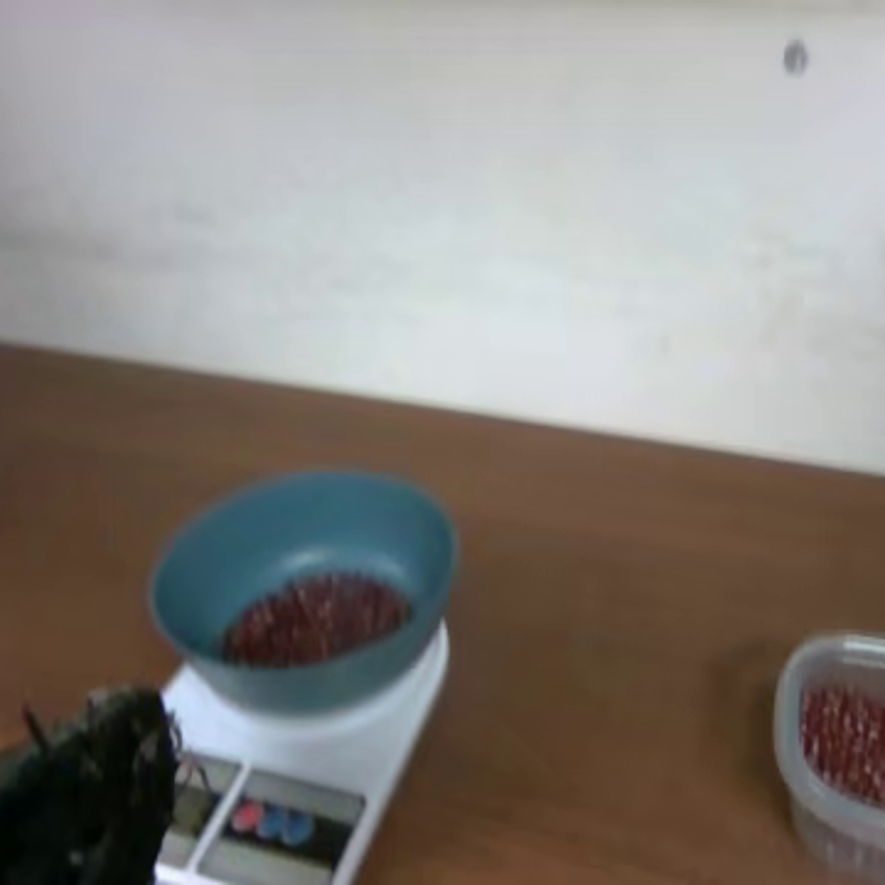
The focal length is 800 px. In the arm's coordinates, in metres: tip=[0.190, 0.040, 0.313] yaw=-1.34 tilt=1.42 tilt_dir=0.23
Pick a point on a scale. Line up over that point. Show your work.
Scale: at (286, 775)
Where the gripper would land: below the picture
Gap right in the picture ≈ -0.147 m
Gap up in the picture ≈ 0.198 m
Picture right, in the arm's axes = (cos(yaw), sin(yaw)) = (cos(-1.34), sin(-1.34)) = (0.229, -0.973)
Picture up, in the arm's axes = (-sin(yaw), cos(yaw)) = (0.973, 0.229)
Move = gap right × picture right + gap up × picture up = -0.147 × (0.229, -0.973) + 0.198 × (0.973, 0.229) = (0.159, 0.188) m
New position = tip + move = (0.190, 0.040) + (0.159, 0.188) = (0.349, 0.228) m
Length of the move = √(0.159² + 0.188²) = 0.246 m
Lined up before moving (within 0.02 m)? 0.246 ≥ 0.02, so no
